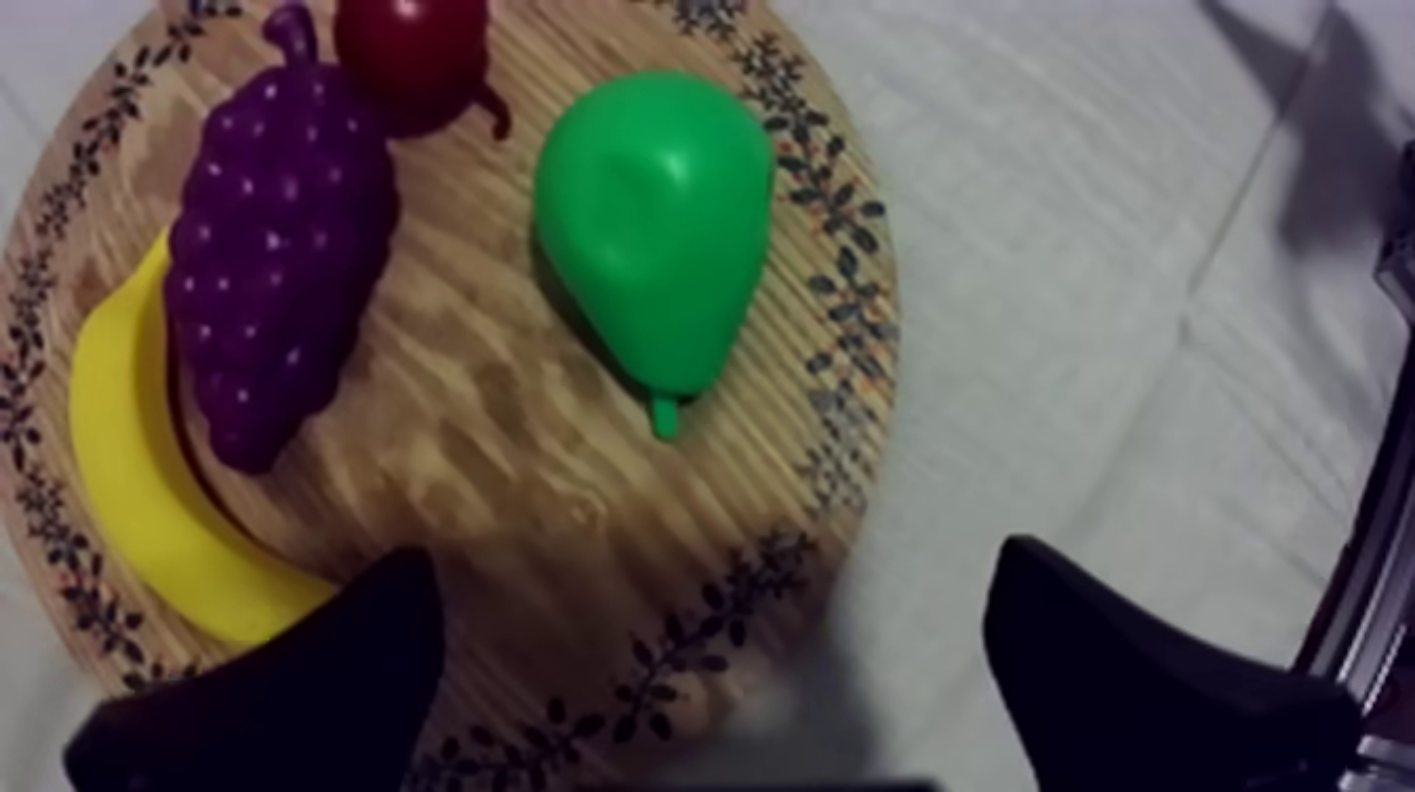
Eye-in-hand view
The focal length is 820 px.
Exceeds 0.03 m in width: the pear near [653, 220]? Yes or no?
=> Yes
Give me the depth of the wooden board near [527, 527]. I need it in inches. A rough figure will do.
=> 10 in
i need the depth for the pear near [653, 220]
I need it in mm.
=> 197 mm
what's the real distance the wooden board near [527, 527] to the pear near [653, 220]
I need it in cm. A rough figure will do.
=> 10 cm
